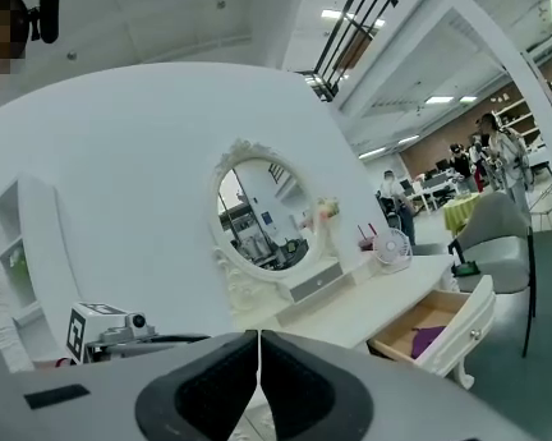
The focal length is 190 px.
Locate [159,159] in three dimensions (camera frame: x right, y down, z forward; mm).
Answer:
(-566, -311, 832)

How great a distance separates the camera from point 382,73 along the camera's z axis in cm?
222.0

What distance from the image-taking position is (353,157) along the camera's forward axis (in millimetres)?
1124

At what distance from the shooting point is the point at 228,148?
0.895m

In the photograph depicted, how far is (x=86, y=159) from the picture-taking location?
736mm

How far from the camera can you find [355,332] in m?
0.498

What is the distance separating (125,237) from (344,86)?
3664 mm

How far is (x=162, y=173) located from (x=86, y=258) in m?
0.561

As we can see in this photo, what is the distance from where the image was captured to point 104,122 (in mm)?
796

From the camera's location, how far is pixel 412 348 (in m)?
0.459

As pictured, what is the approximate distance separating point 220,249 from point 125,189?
0.552 meters

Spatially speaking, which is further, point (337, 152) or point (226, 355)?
point (337, 152)

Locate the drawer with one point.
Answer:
[447, 324]

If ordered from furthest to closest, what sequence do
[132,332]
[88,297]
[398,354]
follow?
[88,297]
[398,354]
[132,332]

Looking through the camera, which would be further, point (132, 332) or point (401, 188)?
point (401, 188)

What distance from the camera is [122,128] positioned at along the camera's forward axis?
0.815 m

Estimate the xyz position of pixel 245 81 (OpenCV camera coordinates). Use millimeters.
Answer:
(-174, -888, 1080)

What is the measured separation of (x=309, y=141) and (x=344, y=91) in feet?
8.991
